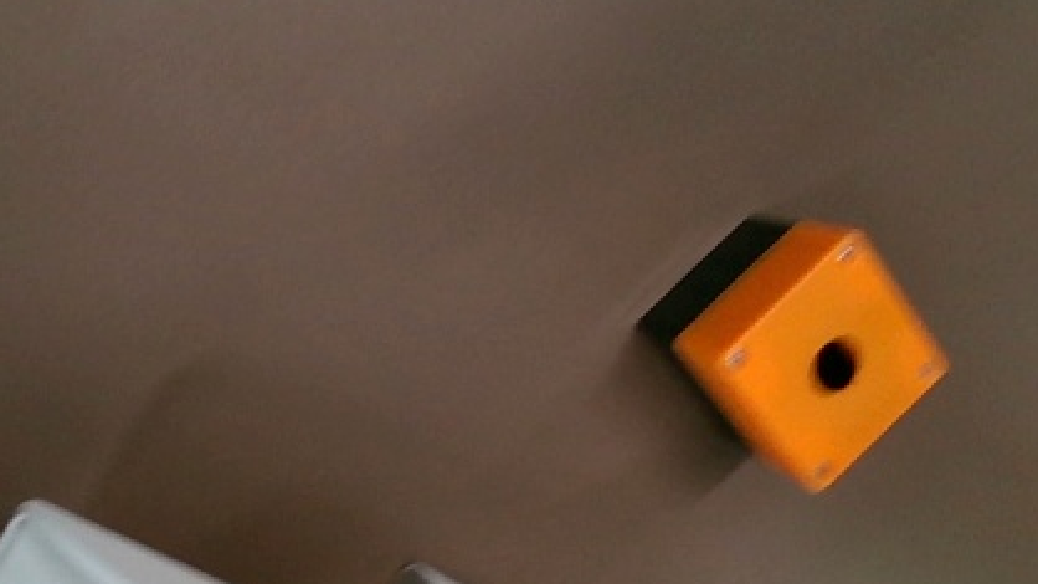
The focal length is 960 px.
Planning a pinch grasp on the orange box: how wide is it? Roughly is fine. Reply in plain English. The orange box is roughly 3 in across.
